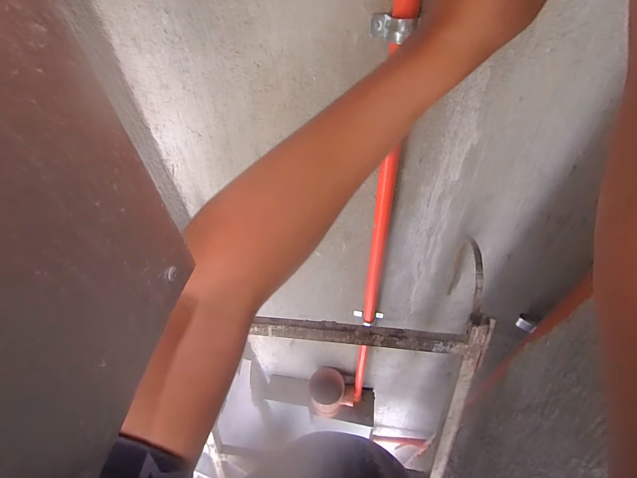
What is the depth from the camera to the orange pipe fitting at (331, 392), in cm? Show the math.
Edge pixels: (330, 367), (330, 417)
Physical span across the view ≈ 16.7 cm
Apparent span = 417 - 367 = 50 px
Focal length ≈ 310 px
Distance from the camera = focal length · physical span / apparent span = 310 · 16.7 / 50 = 103.5 cm
